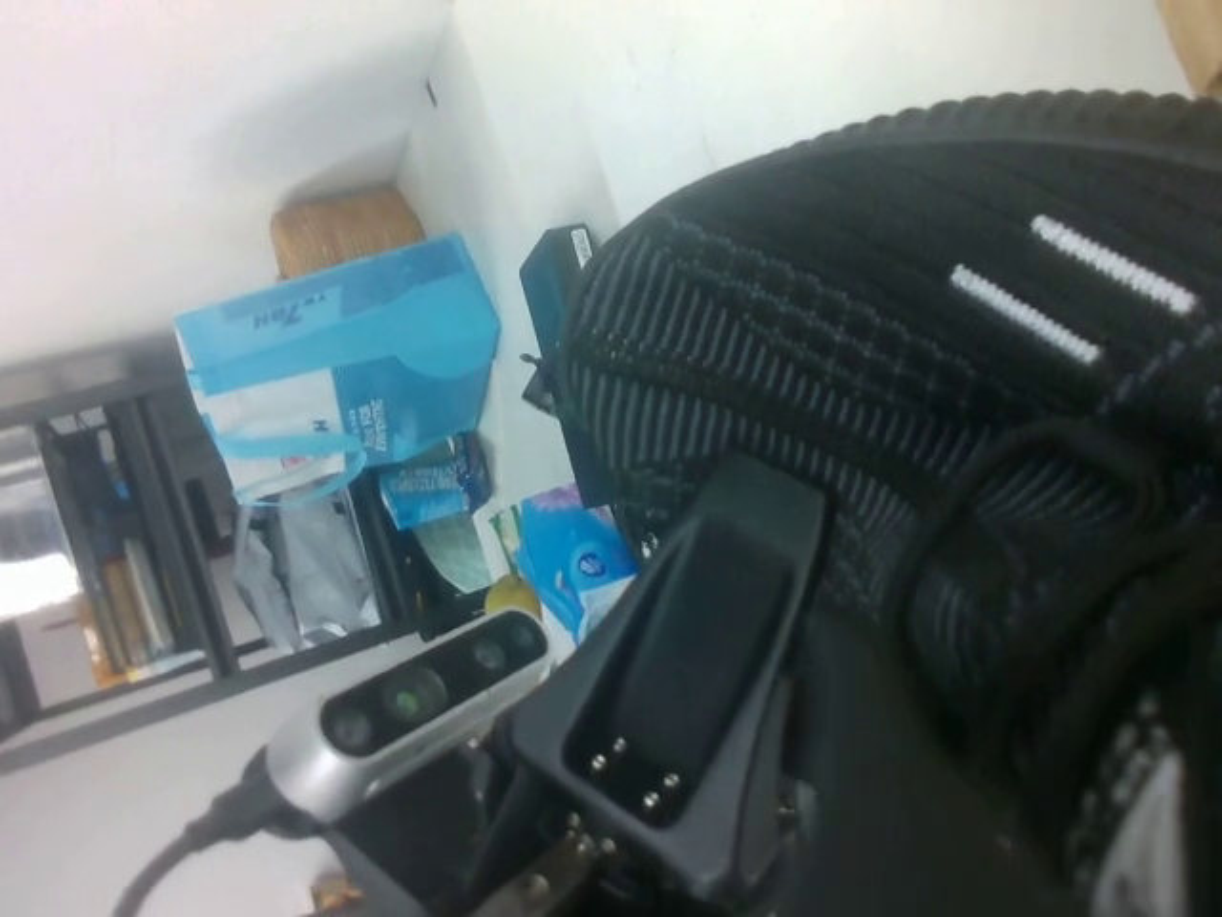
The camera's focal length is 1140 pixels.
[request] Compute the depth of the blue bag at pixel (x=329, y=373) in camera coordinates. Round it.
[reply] 1.15 m
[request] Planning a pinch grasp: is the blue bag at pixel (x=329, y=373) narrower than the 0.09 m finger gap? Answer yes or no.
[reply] no
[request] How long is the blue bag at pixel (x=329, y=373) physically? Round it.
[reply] 0.30 m
